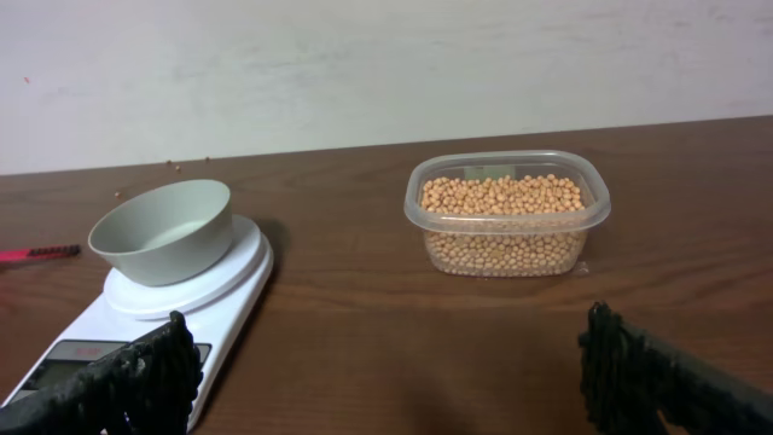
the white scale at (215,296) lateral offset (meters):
0.139 left
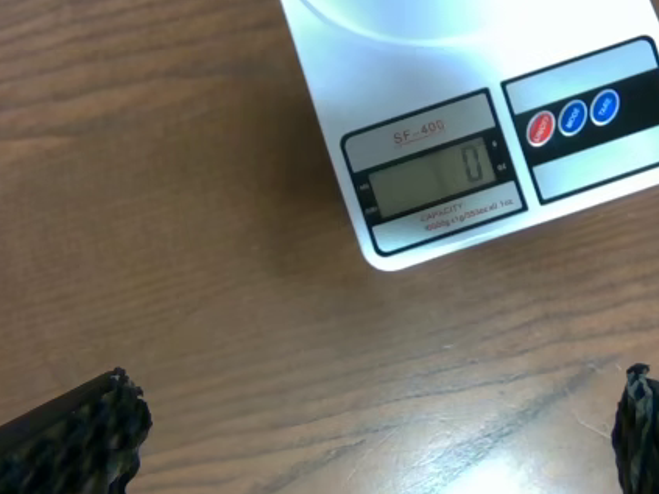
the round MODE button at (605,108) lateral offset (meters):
0.096 right
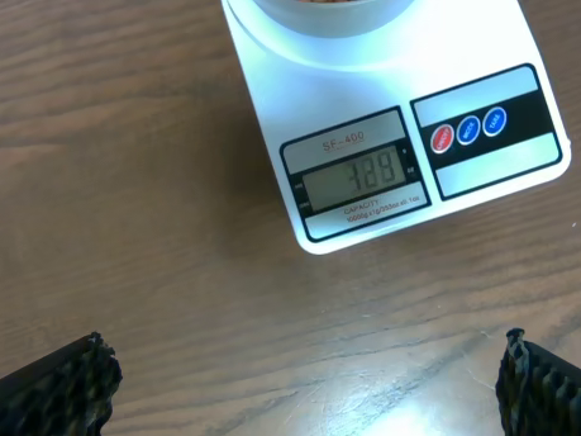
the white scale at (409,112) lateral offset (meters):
0.053 right
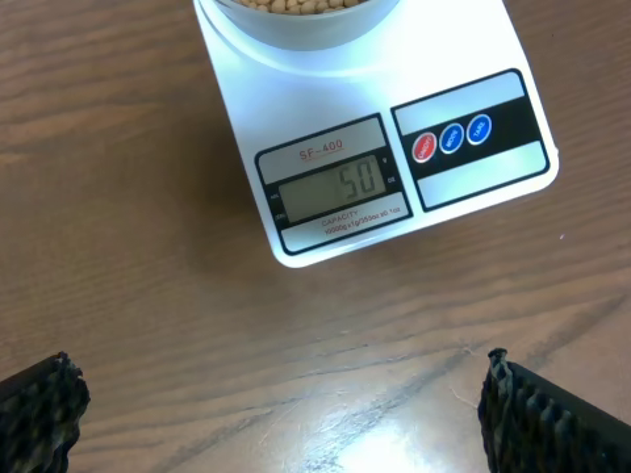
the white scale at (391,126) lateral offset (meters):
0.054 right
